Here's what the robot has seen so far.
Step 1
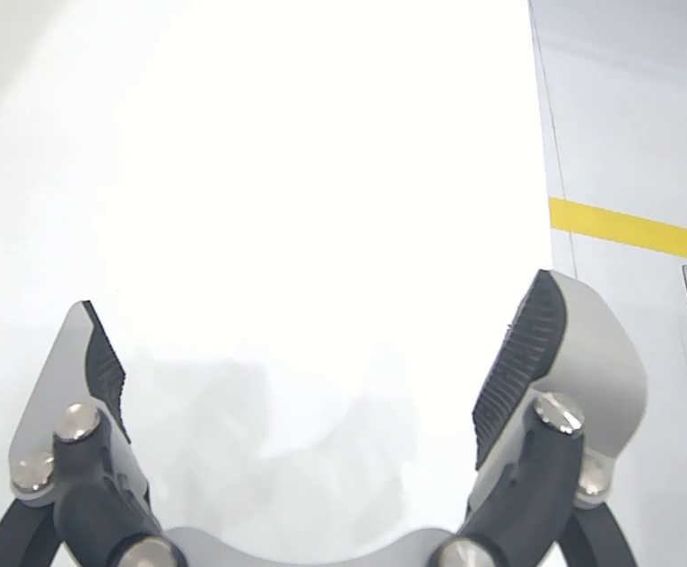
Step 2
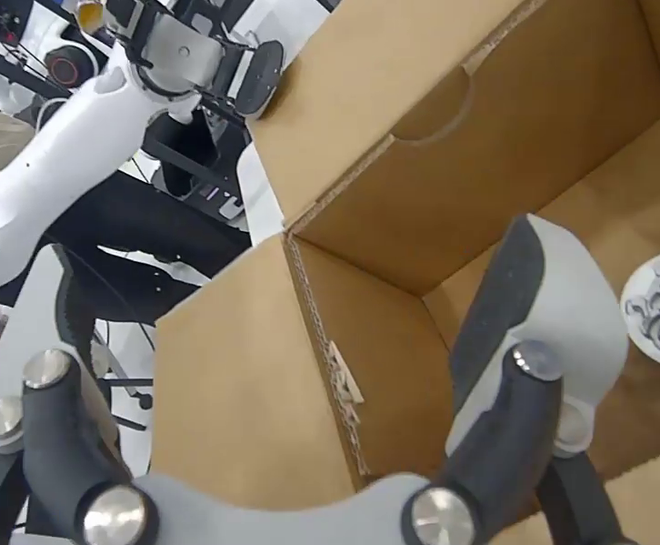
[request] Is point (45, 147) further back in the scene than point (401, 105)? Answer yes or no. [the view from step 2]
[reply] yes
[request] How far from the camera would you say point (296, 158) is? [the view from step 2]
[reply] around 0.289 m
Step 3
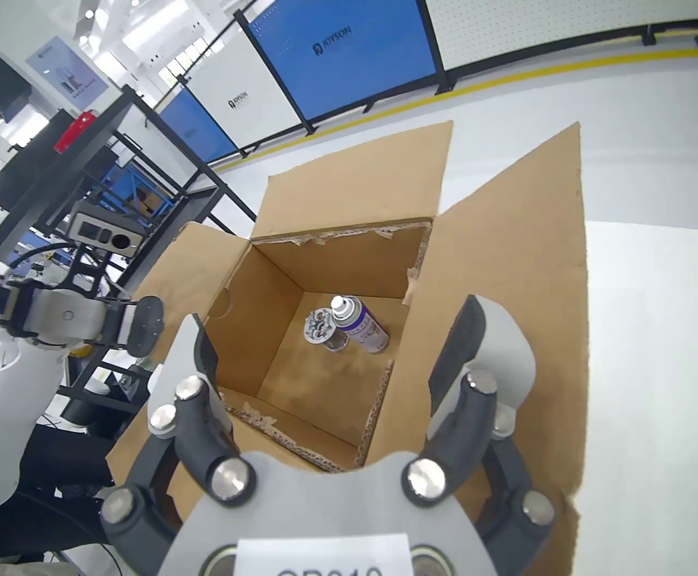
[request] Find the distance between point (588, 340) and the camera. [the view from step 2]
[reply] around 0.082 m
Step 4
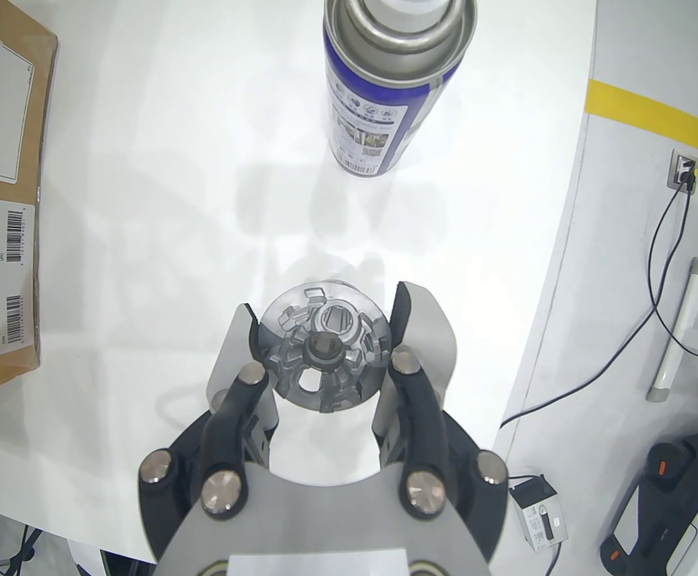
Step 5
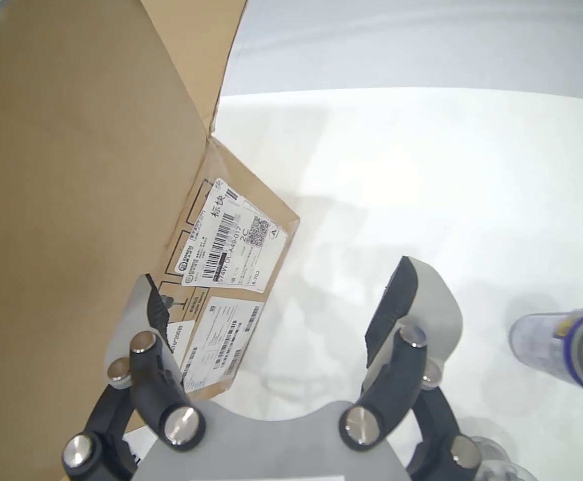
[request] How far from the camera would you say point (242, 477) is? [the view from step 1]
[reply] around 0.182 m
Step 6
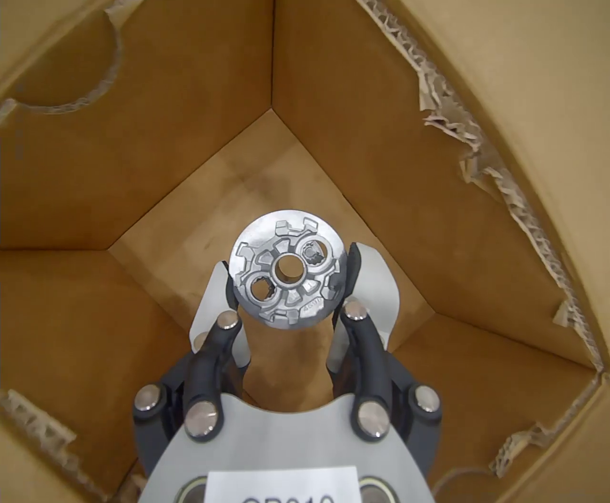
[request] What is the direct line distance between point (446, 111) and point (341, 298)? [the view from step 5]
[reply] around 0.230 m
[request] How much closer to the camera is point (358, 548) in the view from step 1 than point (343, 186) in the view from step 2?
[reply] 0.081 m
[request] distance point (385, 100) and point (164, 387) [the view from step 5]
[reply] around 0.338 m
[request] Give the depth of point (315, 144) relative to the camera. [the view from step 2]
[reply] around 0.281 m
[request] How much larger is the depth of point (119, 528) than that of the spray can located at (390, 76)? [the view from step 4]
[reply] around 0.131 m
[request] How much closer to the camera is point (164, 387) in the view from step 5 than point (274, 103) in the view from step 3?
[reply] 2.663 m
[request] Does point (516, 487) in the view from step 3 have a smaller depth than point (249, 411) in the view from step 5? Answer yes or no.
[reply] yes
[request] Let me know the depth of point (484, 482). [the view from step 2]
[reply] around 0.070 m
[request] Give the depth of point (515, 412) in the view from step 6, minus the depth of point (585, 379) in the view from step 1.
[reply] 0.056 m
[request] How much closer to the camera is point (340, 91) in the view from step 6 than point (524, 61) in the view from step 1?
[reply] 0.182 m
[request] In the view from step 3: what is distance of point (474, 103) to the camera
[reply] around 1.671 m
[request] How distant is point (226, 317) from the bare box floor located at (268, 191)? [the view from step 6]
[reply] around 0.173 m
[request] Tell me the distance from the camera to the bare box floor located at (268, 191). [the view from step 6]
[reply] around 0.238 m
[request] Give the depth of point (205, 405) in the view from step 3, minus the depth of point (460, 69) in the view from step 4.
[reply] -0.086 m
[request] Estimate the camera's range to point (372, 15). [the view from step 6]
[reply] around 0.088 m
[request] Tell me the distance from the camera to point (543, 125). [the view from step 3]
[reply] around 1.284 m
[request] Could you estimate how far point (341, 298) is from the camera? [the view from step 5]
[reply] around 0.257 m
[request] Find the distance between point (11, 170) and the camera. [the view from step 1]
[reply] around 0.213 m
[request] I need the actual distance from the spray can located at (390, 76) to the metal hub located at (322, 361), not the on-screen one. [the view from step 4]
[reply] around 0.090 m
